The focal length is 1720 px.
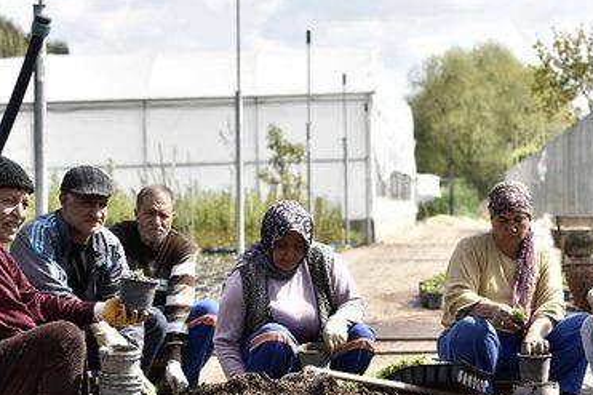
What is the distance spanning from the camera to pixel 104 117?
132 feet

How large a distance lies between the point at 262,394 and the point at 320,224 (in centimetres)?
3012

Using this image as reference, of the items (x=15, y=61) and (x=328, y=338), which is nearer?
(x=328, y=338)

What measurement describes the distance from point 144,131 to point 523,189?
31.5m

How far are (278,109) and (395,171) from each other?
49.5 ft

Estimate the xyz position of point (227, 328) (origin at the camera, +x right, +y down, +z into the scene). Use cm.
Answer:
(-37, 70, 929)

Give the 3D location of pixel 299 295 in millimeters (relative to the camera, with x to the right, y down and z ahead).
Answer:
(17, 524, 9273)

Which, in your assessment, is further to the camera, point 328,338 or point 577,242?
point 577,242

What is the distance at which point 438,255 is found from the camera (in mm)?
34258

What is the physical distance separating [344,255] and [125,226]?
2469 centimetres

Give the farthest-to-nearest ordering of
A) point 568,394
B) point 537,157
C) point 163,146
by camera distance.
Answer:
point 537,157 > point 163,146 > point 568,394

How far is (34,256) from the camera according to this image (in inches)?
349

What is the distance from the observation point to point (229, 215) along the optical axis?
34.4 meters

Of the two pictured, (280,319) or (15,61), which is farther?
(15,61)

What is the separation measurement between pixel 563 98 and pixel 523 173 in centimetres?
2832

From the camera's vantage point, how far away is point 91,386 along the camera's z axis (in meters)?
9.10

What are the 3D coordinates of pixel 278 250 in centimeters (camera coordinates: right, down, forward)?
(-9, 28, 914)

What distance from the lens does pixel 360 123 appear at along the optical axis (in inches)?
1565

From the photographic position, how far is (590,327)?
889 centimetres

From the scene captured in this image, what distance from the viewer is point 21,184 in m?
7.77

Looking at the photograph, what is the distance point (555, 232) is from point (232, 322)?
13.9m

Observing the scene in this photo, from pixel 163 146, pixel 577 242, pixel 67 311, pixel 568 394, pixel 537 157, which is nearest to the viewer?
pixel 67 311

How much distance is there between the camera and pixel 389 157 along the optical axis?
50105 millimetres
